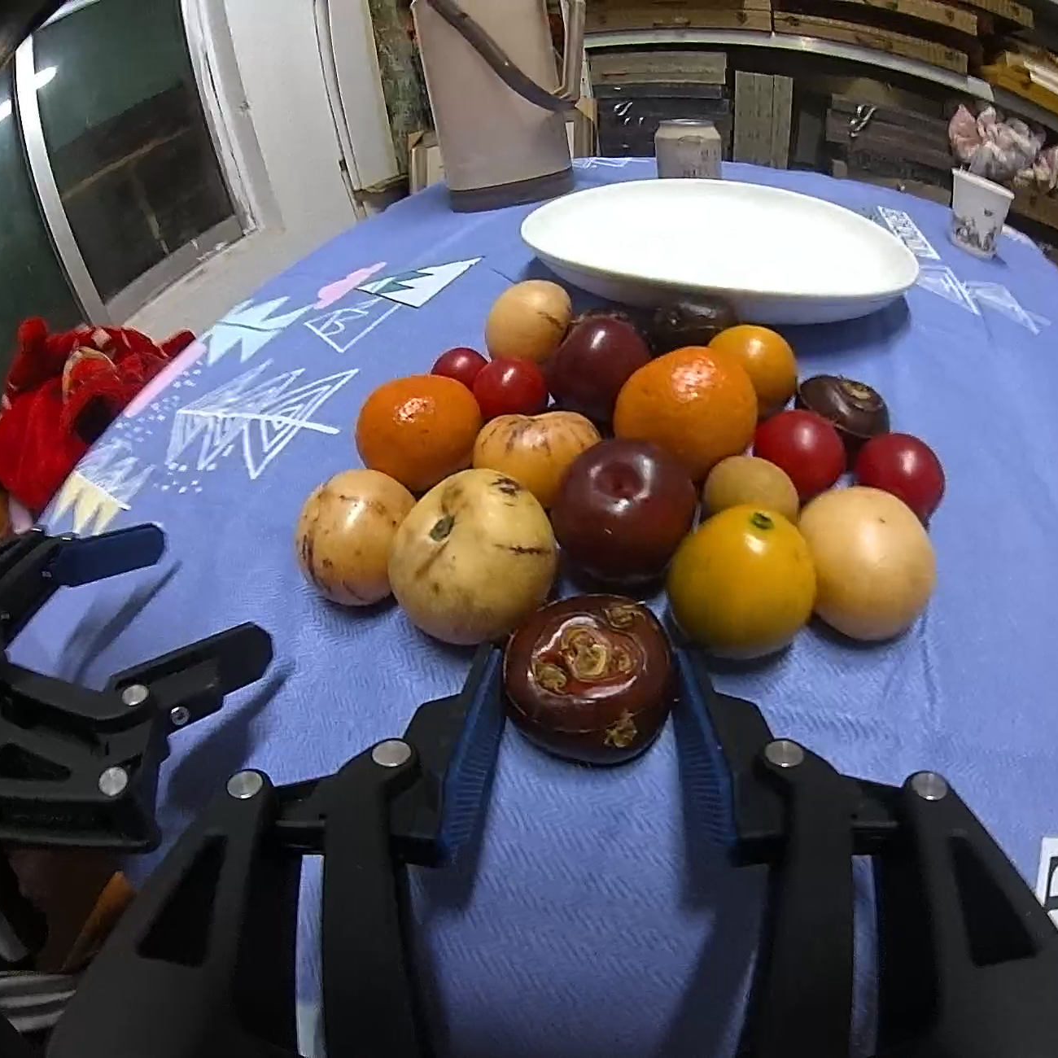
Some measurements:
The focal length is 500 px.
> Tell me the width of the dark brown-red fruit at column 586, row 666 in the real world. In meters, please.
Looks like 0.038 m.
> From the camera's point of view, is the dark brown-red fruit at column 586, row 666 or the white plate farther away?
Looks like the white plate.
